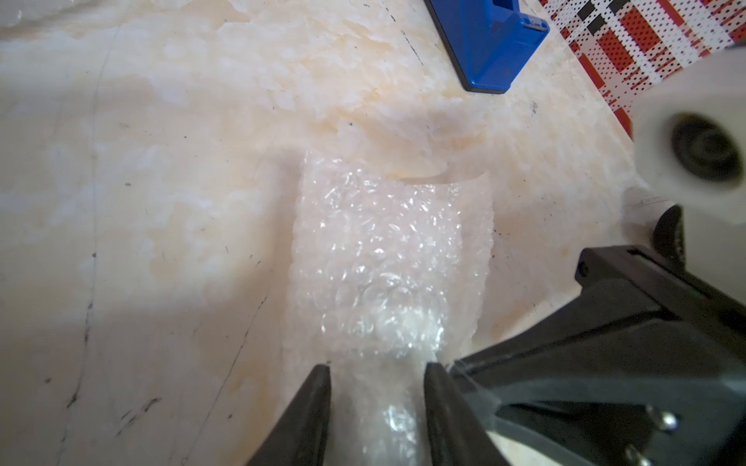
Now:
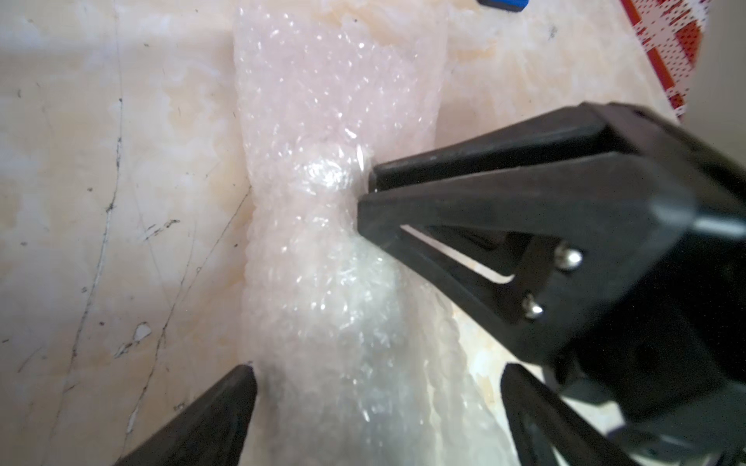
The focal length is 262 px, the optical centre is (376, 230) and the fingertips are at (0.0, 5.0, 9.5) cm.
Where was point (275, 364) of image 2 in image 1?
out of view
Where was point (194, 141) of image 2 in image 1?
[181, 291]
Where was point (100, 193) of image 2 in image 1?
[60, 383]
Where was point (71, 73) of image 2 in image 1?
[36, 232]
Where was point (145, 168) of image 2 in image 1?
[120, 337]
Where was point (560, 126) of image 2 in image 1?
[617, 309]
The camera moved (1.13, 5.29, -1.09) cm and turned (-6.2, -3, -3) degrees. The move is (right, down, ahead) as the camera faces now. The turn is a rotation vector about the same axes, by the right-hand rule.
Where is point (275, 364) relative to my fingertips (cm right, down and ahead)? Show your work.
Match in image 1: out of view, so can't triangulate
Depth by eye ≈ 9.6 cm
Right of the camera ≈ -3.7 cm
Down from the camera ≈ 4.6 cm
Offset = (right, down, depth) − fingertips = (-3.7, 4.6, 9.6) − (0.0, 5.0, 9.5) = (-3.7, -0.4, 0.1) cm
Between the fingers? maybe
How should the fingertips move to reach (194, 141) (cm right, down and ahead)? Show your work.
Match in image 1: (181, 291)
Lens distortion: small, but non-square pixels can throw off triangulation
Depth by eye ≈ 14.0 cm
Right of the camera ≈ -9.7 cm
Down from the camera ≈ -4.4 cm
Offset = (right, down, depth) − fingertips = (-9.7, -4.4, 14.0) − (0.0, 5.0, 9.5) = (-9.7, -9.4, 4.5) cm
Between the fingers? no
